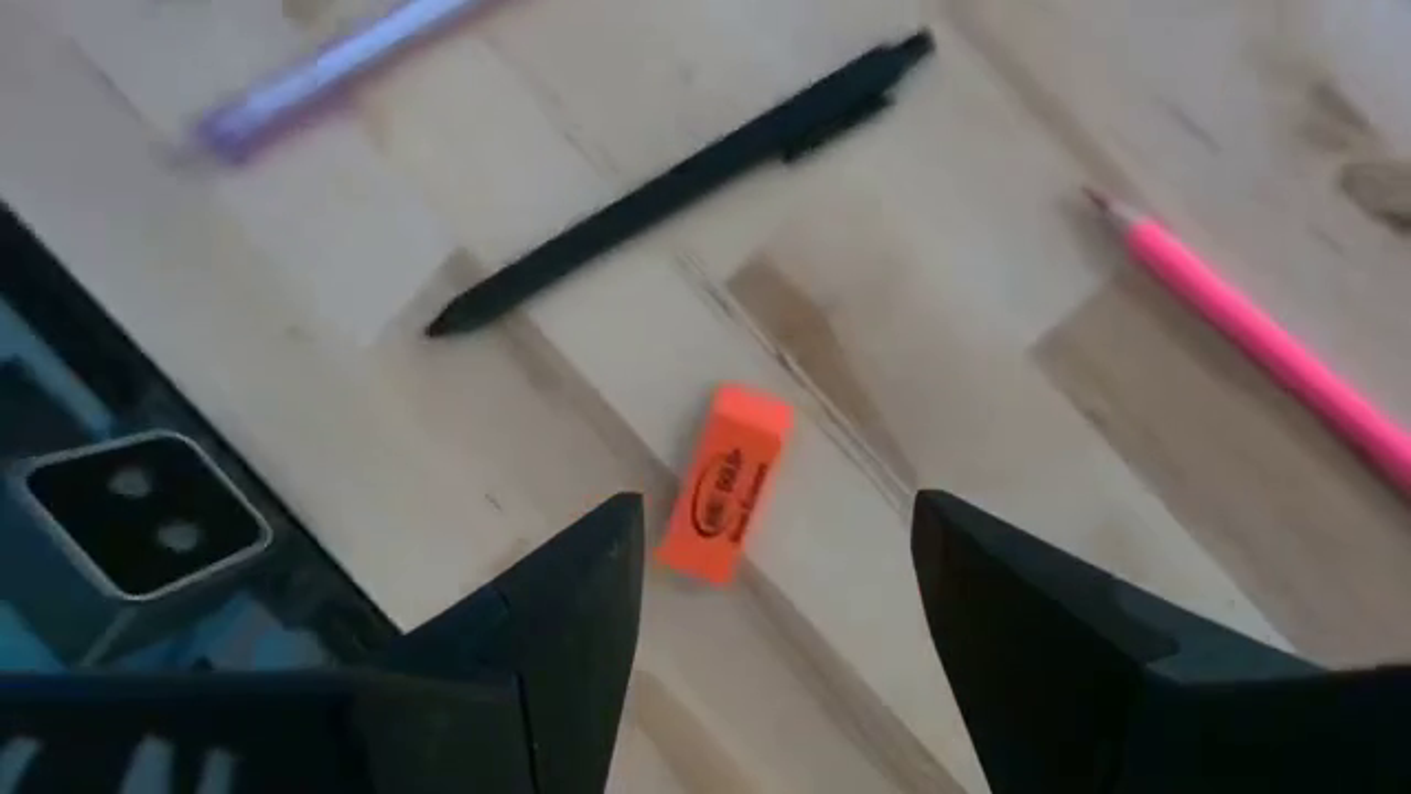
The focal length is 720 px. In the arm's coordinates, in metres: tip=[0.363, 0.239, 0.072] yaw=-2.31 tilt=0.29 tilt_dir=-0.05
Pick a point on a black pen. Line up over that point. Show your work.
Black pen: at (686, 188)
Going straight down, the gripper lands at: (815, 429)
Offset right in the image ≈ -0.033 m
Offset up in the image ≈ 0.060 m
Image right, in the arm's axes = (cos(yaw), sin(yaw)) = (cos(-2.31), sin(-2.31)) = (-0.674, -0.739)
Image up, in the arm's axes = (-sin(yaw), cos(yaw)) = (0.739, -0.674)
Move = offset right × image right + offset up × image up = -0.033 × (-0.674, -0.739) + 0.060 × (0.739, -0.674) = (0.067, -0.016) m
Target = tip + move = (0.363, 0.239) + (0.067, -0.016) = (0.430, 0.223) m
Length of the move = √(0.067² + (-0.016)²) = 0.069 m
Lined up already (within 0.02 m)? 0.069 ≥ 0.02, so no
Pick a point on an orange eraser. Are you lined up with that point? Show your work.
Orange eraser: at (728, 514)
Going straight down, the gripper lands at: (815, 429)
Offset right in the image ≈ -0.022 m
Offset up in the image ≈ -0.022 m
Image right, in the arm's axes = (cos(yaw), sin(yaw)) = (cos(-2.31), sin(-2.31)) = (-0.674, -0.739)
Image up, in the arm's axes = (-sin(yaw), cos(yaw)) = (0.739, -0.674)
Move = offset right × image right + offset up × image up = -0.022 × (-0.674, -0.739) + (-0.022) × (0.739, -0.674) = (-0.001, 0.031) m
Target = tip + move = (0.363, 0.239) + (-0.001, 0.031) = (0.362, 0.270) m
Length of the move = √((-0.001)² + 0.031²) = 0.031 m
Lined up (within 0.02 m)? 0.031 ≥ 0.02, so no
